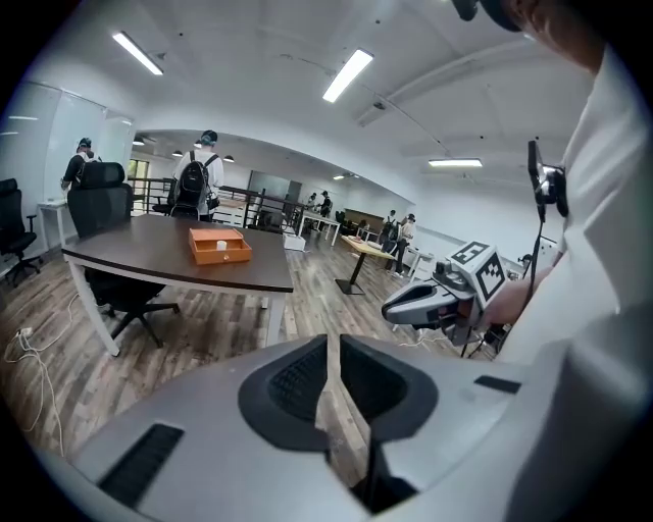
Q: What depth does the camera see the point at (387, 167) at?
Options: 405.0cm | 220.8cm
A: 405.0cm
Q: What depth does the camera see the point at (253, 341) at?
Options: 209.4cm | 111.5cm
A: 111.5cm
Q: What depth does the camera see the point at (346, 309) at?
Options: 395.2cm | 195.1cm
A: 195.1cm
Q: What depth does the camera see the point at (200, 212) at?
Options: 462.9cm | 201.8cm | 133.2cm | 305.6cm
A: 133.2cm
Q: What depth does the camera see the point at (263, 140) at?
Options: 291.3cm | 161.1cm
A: 291.3cm
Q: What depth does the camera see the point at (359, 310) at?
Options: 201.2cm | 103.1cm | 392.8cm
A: 201.2cm
